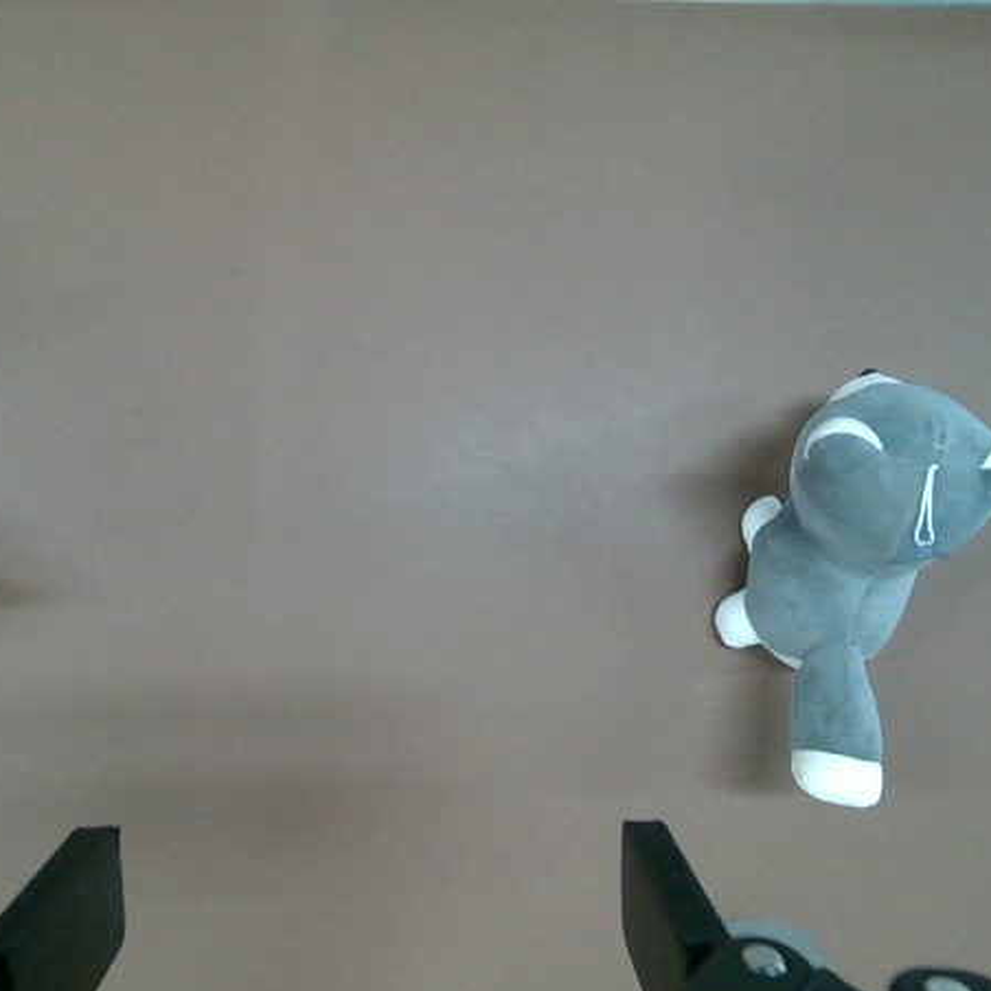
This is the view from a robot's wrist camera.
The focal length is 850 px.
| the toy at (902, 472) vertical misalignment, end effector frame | 5.5 centimetres up. |
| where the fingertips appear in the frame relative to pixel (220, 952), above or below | Above. |
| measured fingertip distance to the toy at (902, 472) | 43.1 centimetres. |
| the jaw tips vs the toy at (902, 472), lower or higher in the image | Lower. |
